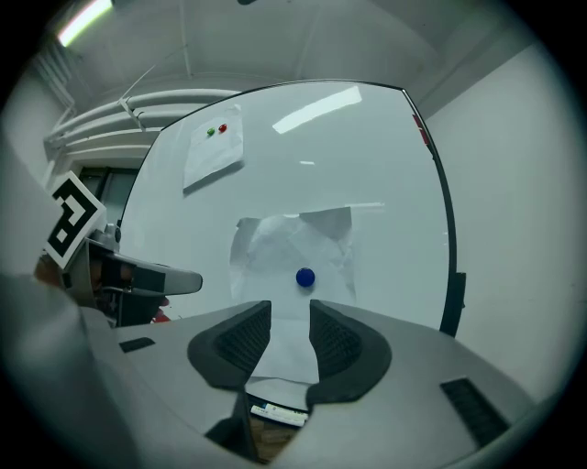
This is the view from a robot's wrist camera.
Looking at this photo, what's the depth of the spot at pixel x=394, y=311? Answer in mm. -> 173 mm
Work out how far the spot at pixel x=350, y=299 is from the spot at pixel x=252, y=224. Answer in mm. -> 209 mm
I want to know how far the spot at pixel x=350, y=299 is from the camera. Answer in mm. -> 192 mm
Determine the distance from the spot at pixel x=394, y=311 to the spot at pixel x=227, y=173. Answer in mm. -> 428 mm
